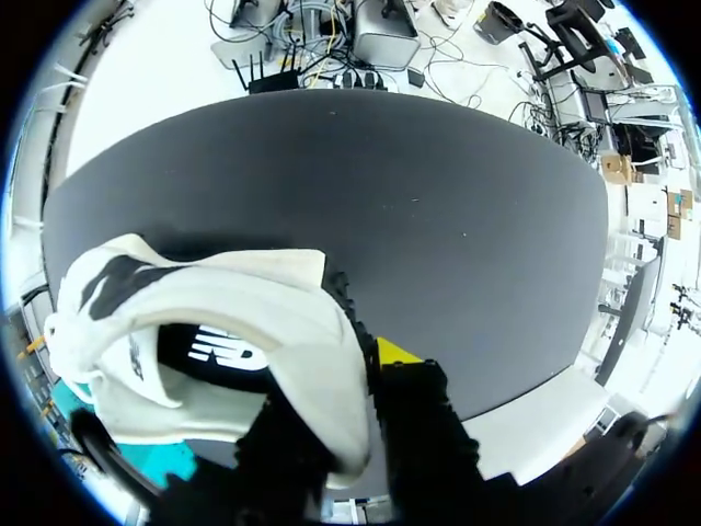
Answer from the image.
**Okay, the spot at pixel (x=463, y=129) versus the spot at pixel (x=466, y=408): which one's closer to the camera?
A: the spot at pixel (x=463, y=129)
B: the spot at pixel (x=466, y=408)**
A

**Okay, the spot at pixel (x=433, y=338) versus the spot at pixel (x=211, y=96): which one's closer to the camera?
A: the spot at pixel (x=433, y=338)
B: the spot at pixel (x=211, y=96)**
A

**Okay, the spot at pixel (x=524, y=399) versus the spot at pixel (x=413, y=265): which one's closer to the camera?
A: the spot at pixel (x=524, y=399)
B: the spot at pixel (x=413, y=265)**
B

